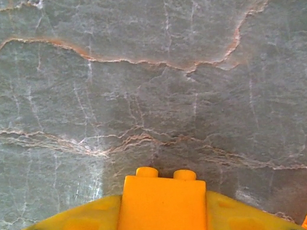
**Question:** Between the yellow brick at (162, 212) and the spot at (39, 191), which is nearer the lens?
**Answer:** The yellow brick at (162, 212).

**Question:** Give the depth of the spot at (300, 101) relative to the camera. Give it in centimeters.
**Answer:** 9.2 cm.

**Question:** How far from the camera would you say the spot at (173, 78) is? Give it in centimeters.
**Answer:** 9.7 cm.

